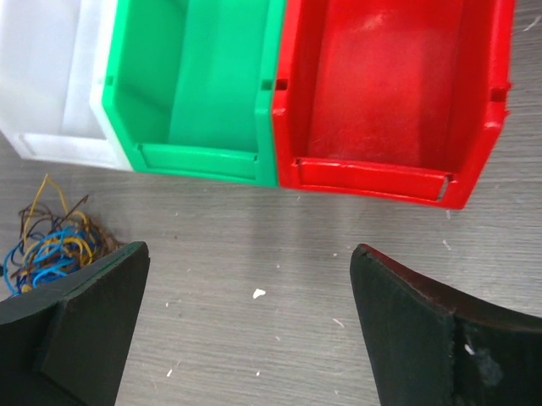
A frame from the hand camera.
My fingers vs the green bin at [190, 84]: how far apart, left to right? left by 0.052 metres
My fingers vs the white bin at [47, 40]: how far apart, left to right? left by 0.183 metres
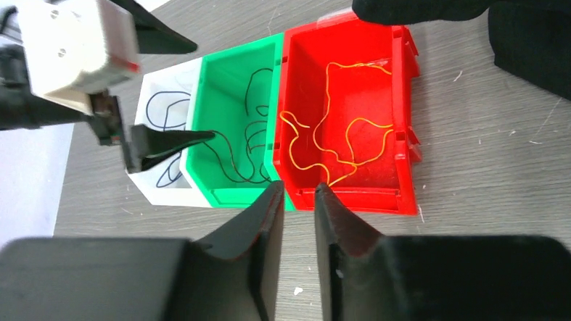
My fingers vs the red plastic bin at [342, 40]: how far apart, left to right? right by 0.043 metres
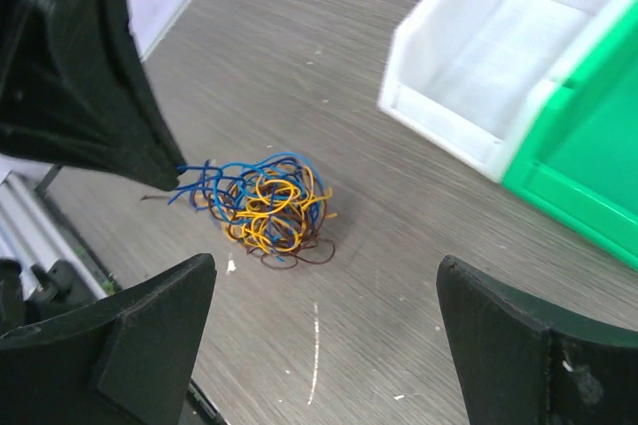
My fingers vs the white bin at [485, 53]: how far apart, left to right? right by 0.142 metres
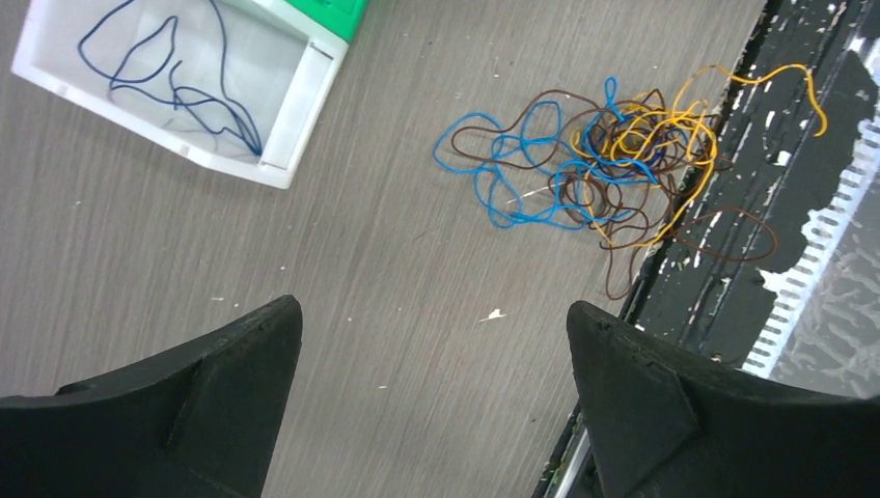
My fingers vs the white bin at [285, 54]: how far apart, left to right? left by 0.120 metres
